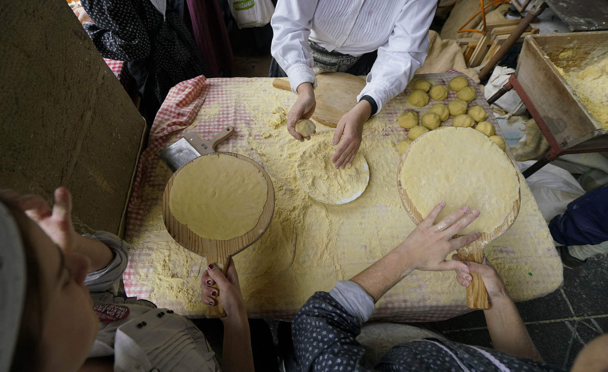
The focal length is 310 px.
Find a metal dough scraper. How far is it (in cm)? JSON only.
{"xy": [191, 148], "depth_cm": 84.3}
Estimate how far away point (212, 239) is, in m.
0.655
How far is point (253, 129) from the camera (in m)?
0.933
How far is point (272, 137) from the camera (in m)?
0.924
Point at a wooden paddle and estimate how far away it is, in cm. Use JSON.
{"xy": [470, 249], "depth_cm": 65.6}
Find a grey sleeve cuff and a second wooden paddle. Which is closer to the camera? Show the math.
Grey sleeve cuff: at (112, 268), depth: about 57.7 cm
Second wooden paddle: at (331, 95), depth: about 97.7 cm
Depths: 57.7 < 97.7
Closer: grey sleeve cuff
